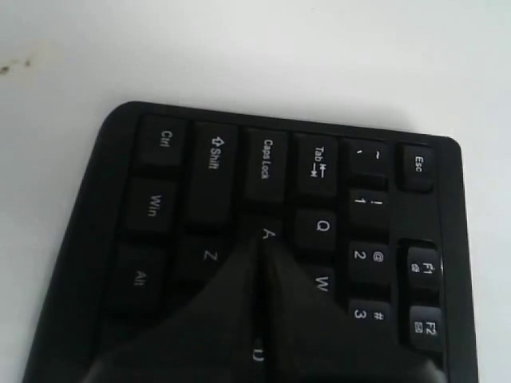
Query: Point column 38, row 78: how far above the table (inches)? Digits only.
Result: 0.0
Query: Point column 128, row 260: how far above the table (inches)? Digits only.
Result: 0.7
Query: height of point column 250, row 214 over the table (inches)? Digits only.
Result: 0.8
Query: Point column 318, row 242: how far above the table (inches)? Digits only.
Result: 0.8
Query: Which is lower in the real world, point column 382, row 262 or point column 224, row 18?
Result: point column 224, row 18
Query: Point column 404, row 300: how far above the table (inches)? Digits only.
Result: 0.8
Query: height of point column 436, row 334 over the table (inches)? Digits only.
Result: 0.9
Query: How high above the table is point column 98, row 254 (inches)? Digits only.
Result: 0.6
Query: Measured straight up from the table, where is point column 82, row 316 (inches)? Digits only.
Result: 0.6
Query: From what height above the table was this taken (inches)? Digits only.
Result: 6.1
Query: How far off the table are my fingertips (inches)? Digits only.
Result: 1.2
